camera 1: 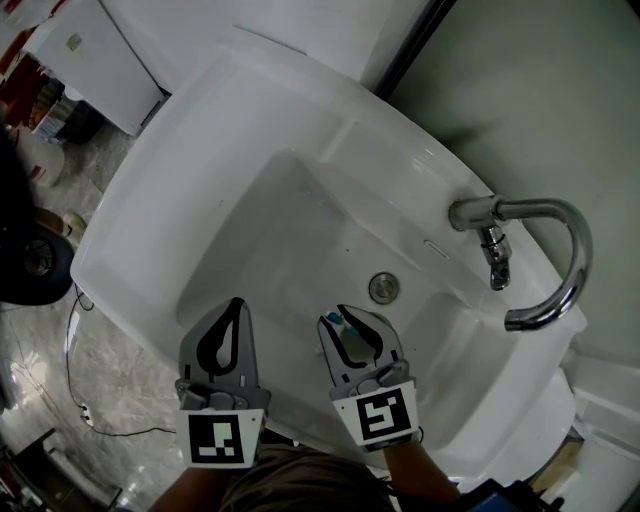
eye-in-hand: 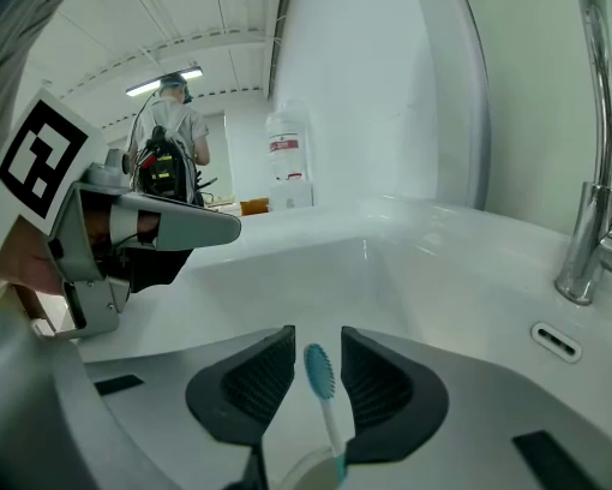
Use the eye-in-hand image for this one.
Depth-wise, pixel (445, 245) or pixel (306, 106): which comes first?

pixel (445, 245)

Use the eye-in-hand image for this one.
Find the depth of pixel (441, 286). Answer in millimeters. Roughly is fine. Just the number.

183

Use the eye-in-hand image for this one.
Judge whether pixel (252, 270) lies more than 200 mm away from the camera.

Yes

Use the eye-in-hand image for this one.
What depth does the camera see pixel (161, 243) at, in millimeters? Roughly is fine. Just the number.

111

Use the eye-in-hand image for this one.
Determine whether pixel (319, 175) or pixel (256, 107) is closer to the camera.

pixel (319, 175)

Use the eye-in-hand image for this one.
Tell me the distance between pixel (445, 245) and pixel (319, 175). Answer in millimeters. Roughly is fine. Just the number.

884

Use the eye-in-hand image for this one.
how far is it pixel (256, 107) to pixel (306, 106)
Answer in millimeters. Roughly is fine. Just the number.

3458

